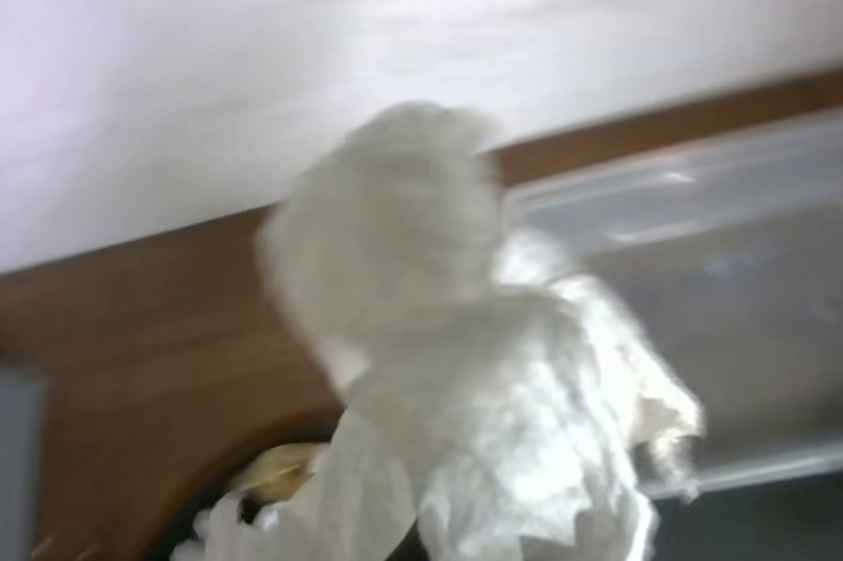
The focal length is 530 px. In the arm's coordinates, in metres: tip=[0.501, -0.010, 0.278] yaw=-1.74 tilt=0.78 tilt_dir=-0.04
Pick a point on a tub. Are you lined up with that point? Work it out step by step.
Tub: pixel (824, 290)
Where the gripper would land, going straight down: (547, 463)
Error right in the picture ≈ 0.196 m
Error up in the picture ≈ 0.115 m
Picture right, in the arm's axes = (cos(yaw), sin(yaw)) = (cos(-1.74), sin(-1.74)) = (-0.168, -0.986)
Picture up, in the arm's axes = (-sin(yaw), cos(yaw)) = (0.986, -0.168)
Move = error right × picture right + error up × picture up = 0.196 × (-0.168, -0.986) + 0.115 × (0.986, -0.168) = (0.080, -0.213) m
Goal = tip + move = (0.501, -0.010) + (0.080, -0.213) = (0.581, -0.223) m
Distance to move = √(0.080² + (-0.213)²) = 0.228 m
Lined up (within 0.02 m)? 0.228 ≥ 0.02, so no
